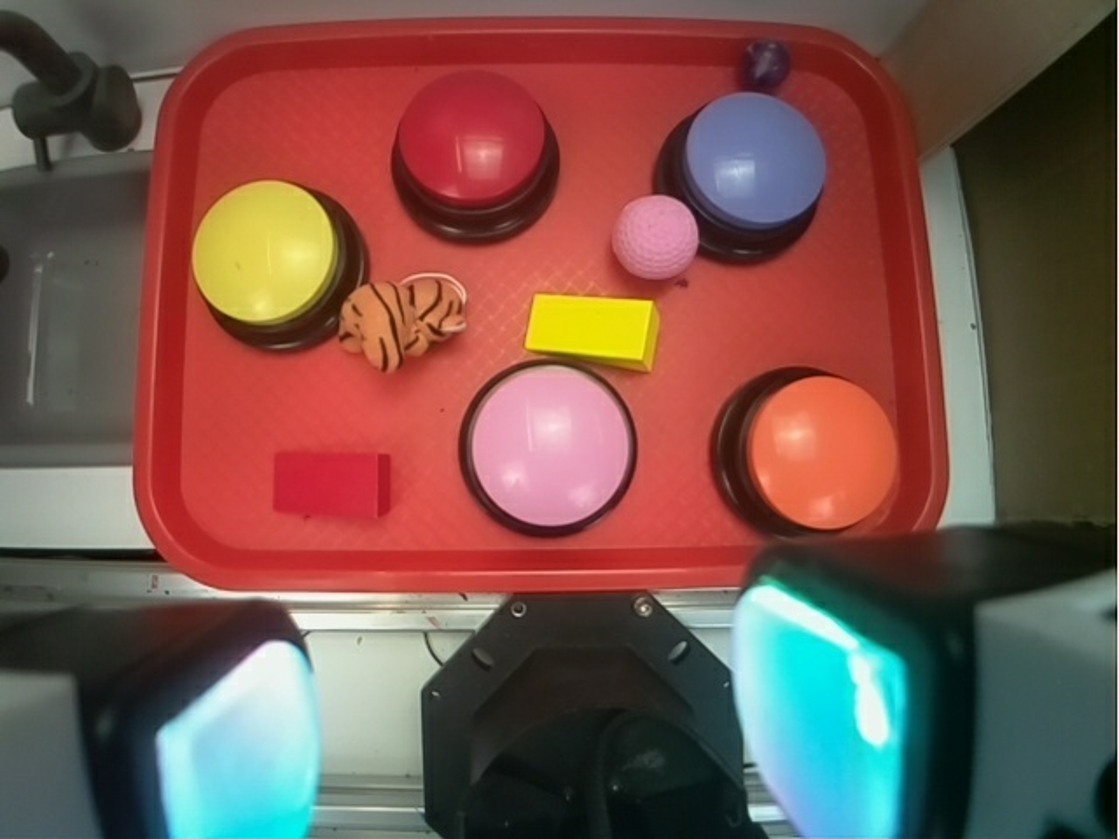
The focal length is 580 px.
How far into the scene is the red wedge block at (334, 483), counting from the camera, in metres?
Its depth is about 0.275 metres.

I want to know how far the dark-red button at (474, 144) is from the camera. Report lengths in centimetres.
Looks like 26.8 centimetres.

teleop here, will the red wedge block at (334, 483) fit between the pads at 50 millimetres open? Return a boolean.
True

